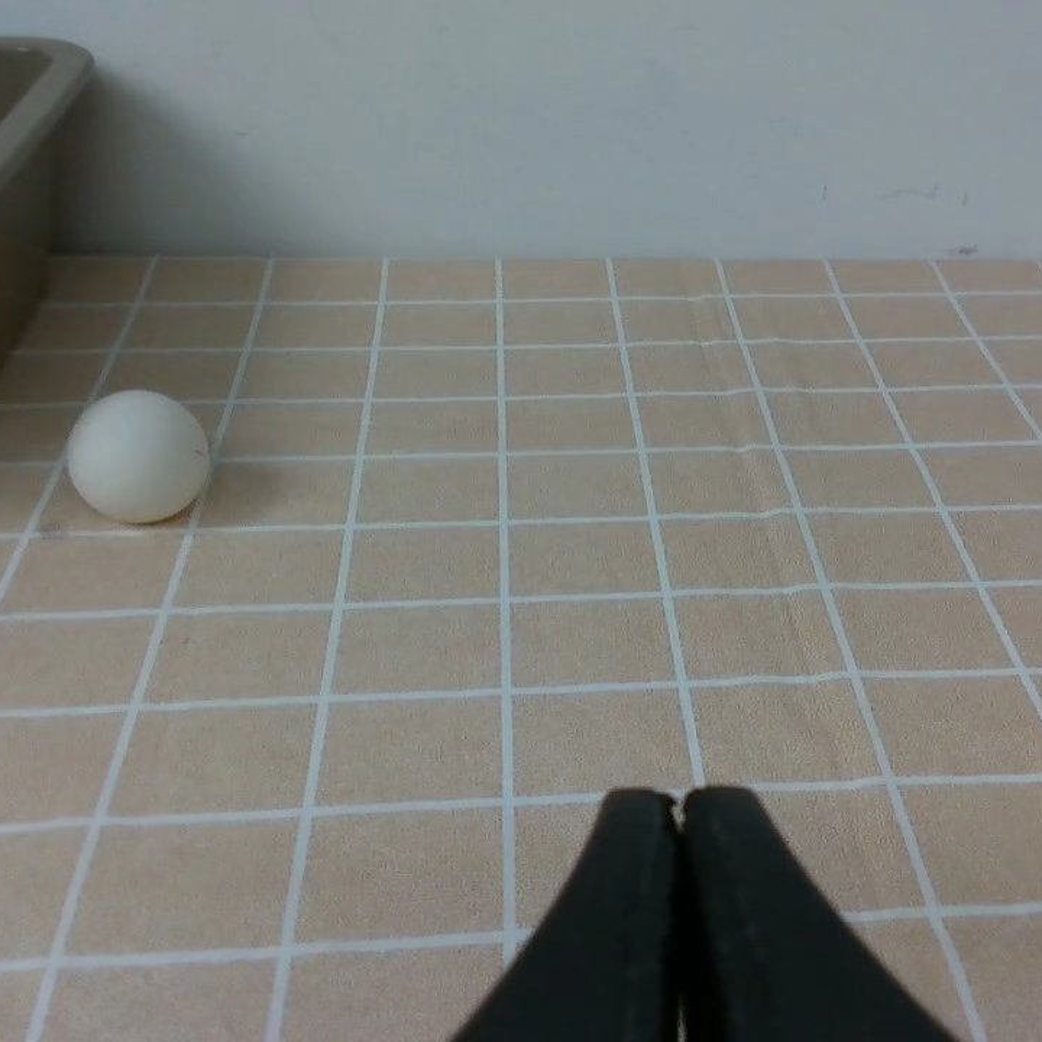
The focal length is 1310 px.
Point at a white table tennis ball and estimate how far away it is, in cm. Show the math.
Location: (135, 443)
Edges: (138, 391), (138, 523)
Span in the image = 523 - 391 = 132 px
Actual span ≈ 4.0 cm
Depth = focal length · actual span / span in the image = 1310 · 4.0 / 132 = 39.7 cm
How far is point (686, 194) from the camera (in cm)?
55.7
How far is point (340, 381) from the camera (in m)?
0.487
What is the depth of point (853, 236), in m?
0.570
